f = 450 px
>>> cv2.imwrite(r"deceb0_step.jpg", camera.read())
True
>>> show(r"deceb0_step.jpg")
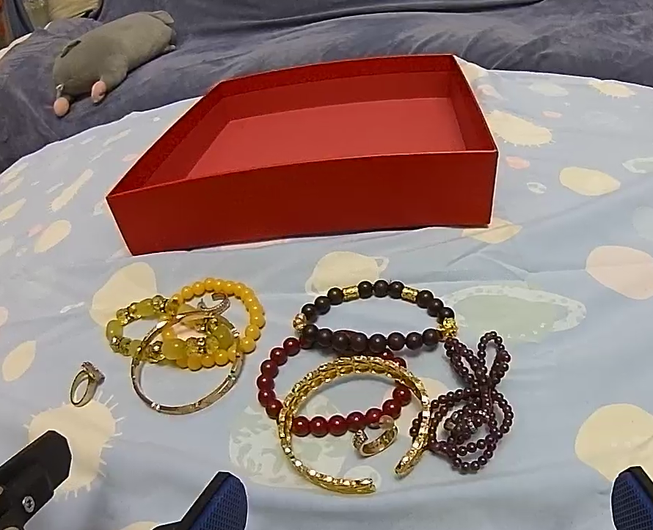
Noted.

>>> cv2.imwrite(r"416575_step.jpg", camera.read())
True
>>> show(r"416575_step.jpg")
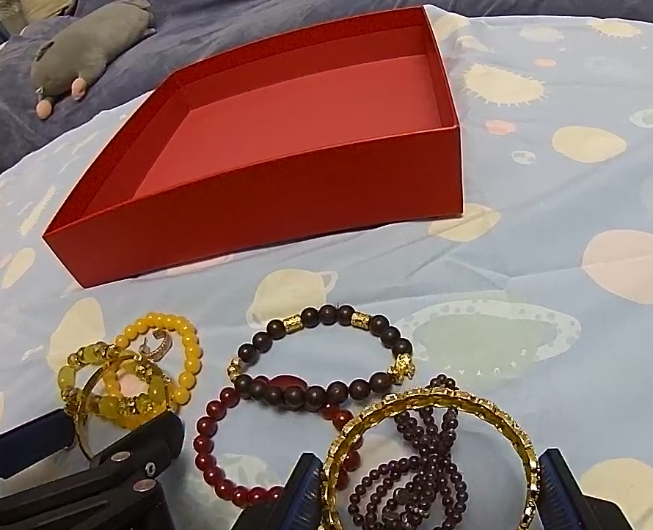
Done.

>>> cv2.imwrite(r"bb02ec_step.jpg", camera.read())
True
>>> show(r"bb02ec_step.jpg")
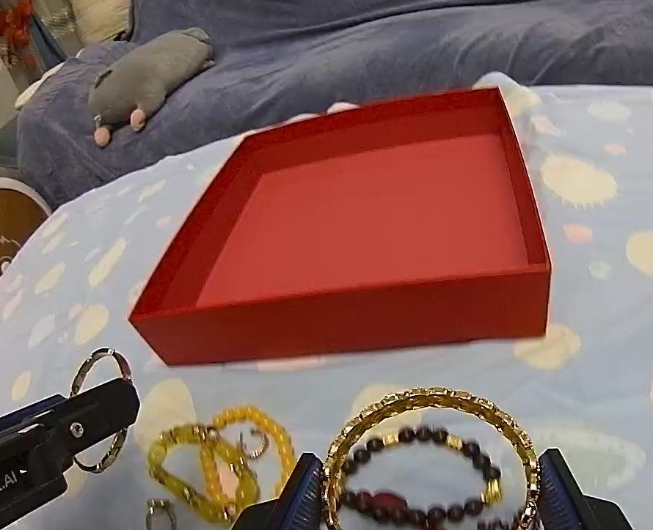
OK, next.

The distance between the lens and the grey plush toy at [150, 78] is 1.102 meters.
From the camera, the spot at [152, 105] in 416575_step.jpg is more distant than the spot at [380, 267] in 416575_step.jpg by 0.169 meters.
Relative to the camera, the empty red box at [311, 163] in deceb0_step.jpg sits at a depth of 0.246 meters.
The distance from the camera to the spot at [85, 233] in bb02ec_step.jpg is 0.559 meters.
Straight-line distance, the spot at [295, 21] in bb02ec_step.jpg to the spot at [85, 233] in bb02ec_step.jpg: 1.004 meters.
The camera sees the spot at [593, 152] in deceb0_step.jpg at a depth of 0.324 meters.
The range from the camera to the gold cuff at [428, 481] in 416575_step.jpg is 0.129 meters.
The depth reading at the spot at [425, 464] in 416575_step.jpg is 0.134 meters.
